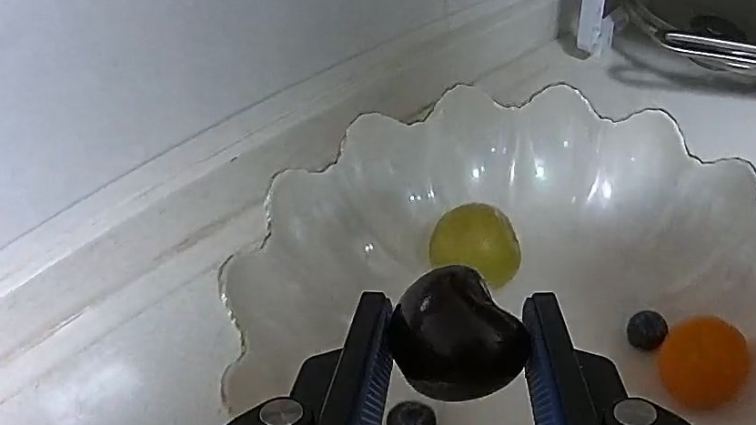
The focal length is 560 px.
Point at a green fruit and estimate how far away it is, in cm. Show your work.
Location: (475, 242)
Edge pixels: (435, 224), (520, 258)
Size in pixels = sqrt((520 - 435)^2 + (258 - 224)^2) = 92 px
Actual size: about 4.7 cm
Distance = focal length * actual size / size in pixels = 560 * 4.7 / 92 = 28.6 cm
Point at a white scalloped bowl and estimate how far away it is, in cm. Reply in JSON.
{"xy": [655, 186], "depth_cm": 31.9}
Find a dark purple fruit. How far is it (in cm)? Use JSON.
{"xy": [457, 345], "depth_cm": 10.1}
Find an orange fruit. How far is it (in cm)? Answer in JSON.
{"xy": [702, 360], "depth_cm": 22.7}
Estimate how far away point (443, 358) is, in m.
0.101
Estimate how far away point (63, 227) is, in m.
0.271
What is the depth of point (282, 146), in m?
0.362
